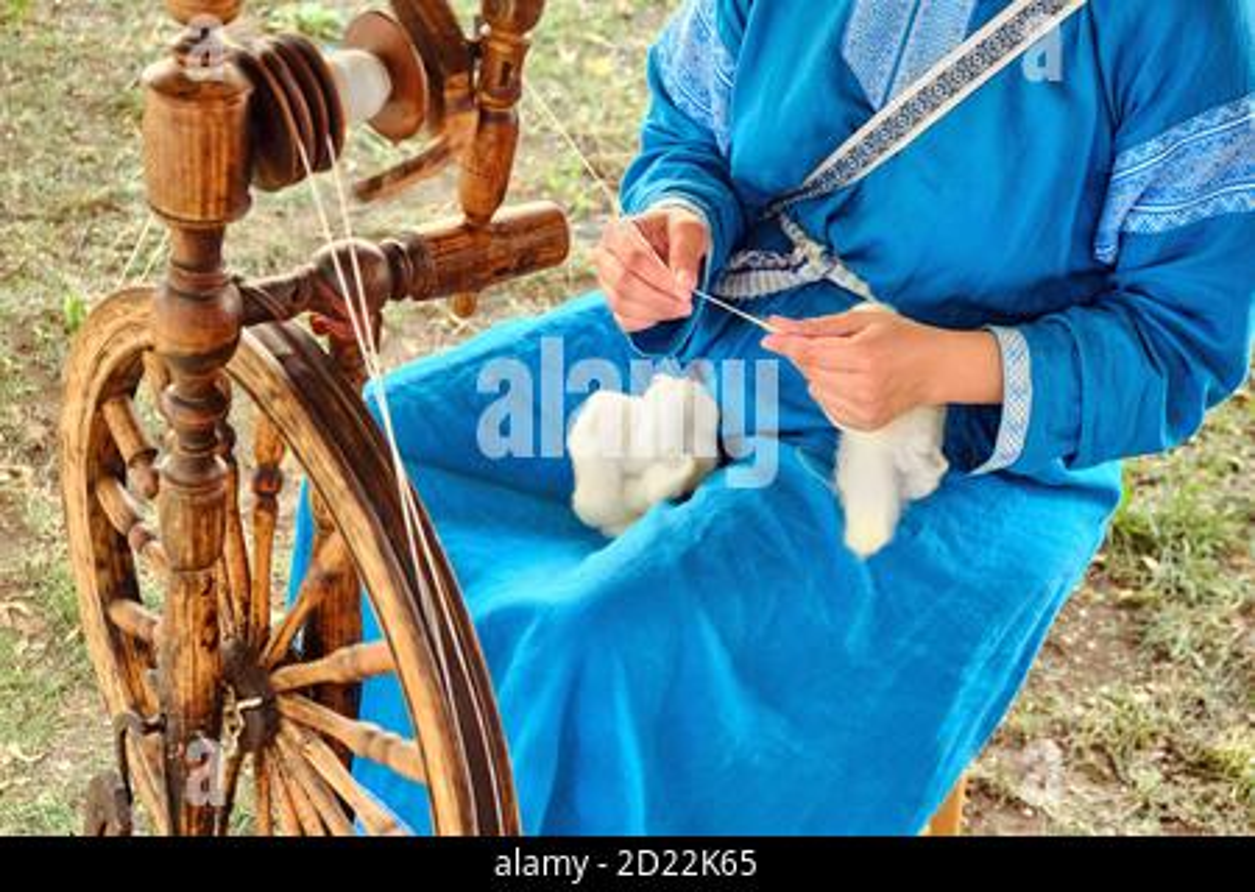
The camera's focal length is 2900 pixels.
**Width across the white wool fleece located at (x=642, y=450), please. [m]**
Roughly 0.10 meters.

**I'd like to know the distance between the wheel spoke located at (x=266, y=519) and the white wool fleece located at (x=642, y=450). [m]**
Roughly 0.30 meters.

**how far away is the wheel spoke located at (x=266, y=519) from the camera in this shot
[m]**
Roughly 1.94 meters.

